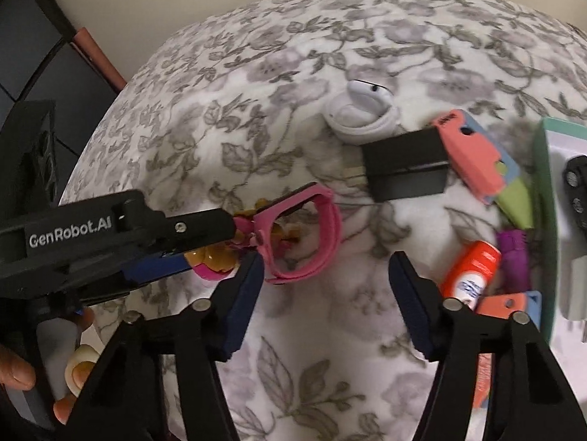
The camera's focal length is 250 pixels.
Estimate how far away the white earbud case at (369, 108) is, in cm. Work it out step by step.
Physical size ≈ 5.5 cm
Edges: (325, 121), (394, 102)
Apparent size = √((394 − 325)² + (121 − 102)²) = 72 px
Distance from the camera = focal length × physical size / apparent size = 250 × 5.5 / 72 = 19.1 cm
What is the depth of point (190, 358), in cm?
5.0
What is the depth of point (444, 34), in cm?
22.6
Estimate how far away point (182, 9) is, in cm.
52.1
